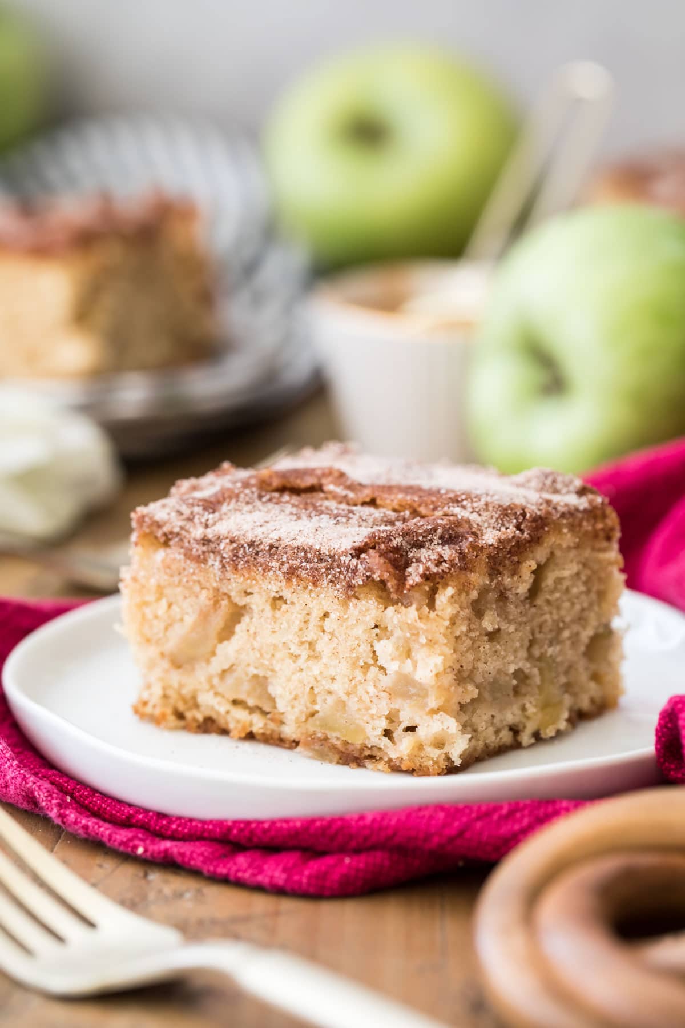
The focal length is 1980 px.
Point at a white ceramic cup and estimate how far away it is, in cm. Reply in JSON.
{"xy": [399, 354], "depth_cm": 50.1}
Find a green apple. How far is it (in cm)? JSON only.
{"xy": [387, 154], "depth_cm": 65.7}
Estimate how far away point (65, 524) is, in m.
0.476
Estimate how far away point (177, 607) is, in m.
0.353
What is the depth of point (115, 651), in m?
0.376
